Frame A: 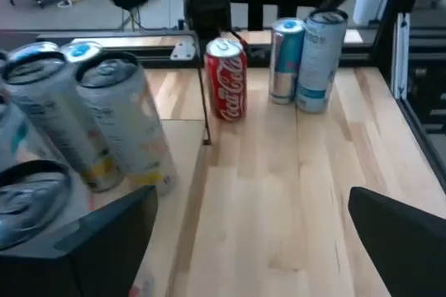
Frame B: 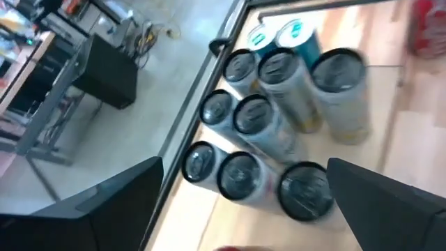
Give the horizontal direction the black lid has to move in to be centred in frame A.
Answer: right
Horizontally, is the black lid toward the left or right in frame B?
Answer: right
